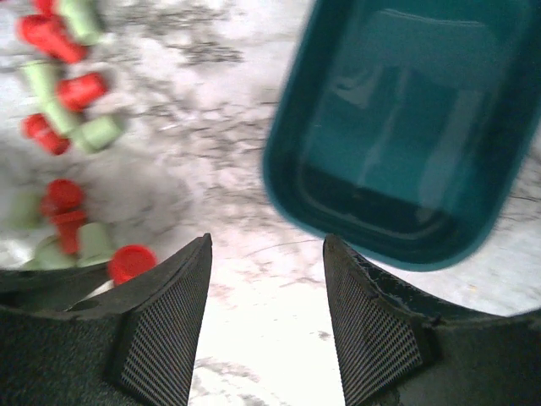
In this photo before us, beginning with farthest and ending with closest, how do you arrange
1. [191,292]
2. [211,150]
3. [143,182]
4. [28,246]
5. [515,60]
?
[28,246]
[143,182]
[211,150]
[515,60]
[191,292]

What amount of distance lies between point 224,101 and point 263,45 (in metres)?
0.065

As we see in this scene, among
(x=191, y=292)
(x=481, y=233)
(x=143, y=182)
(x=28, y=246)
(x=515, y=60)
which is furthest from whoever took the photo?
(x=28, y=246)

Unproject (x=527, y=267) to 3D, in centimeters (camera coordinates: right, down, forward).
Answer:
(20.0, 4.9, 25.6)

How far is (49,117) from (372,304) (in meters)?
0.409

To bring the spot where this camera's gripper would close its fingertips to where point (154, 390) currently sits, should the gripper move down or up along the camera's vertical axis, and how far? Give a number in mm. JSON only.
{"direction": "down", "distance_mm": 27}

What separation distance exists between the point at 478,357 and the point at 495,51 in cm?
29.4

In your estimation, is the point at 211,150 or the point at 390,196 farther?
the point at 211,150

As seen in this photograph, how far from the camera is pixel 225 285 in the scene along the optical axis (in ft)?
1.087

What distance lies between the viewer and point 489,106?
0.845 feet

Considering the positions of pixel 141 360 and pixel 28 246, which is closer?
pixel 141 360

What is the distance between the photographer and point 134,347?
67 mm

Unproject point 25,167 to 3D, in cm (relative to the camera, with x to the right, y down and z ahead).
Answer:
(-30.7, -4.7, 40.9)

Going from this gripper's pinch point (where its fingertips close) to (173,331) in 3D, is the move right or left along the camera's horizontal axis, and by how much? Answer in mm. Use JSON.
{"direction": "left", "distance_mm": 22}

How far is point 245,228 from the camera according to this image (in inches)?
12.77

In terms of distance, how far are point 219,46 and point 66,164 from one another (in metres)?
0.228

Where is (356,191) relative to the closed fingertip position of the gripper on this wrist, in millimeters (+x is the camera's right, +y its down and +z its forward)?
(79, -30, 141)

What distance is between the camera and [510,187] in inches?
7.95

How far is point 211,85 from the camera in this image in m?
0.334

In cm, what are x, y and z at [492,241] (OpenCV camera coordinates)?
(17.6, 2.9, 26.3)

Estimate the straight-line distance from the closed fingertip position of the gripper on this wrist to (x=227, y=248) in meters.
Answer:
0.187

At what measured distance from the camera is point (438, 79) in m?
0.270

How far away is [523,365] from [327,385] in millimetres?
305

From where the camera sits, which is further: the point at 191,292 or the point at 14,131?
the point at 14,131

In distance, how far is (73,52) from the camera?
0.358m

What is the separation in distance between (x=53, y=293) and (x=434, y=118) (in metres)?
0.320

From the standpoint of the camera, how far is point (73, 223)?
0.357 metres
